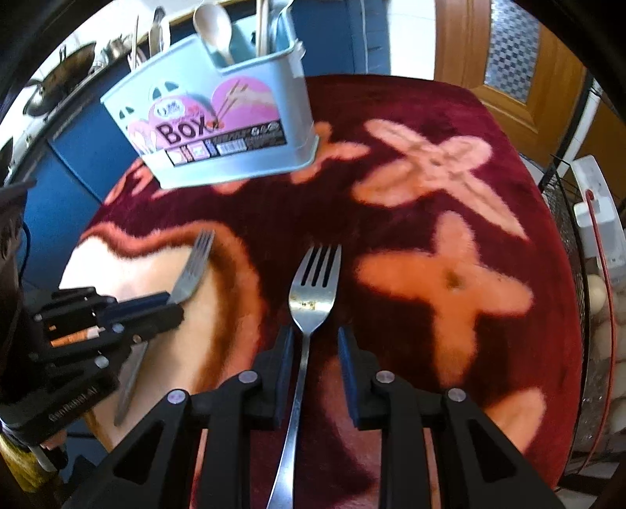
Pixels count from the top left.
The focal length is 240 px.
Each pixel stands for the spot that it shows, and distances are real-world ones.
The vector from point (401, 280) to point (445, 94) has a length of 12.6 inches.
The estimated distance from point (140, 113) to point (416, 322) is 10.4 inches.
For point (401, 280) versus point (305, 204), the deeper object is point (305, 204).
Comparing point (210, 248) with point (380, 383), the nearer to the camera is point (380, 383).
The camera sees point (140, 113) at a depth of 5.3 inches.
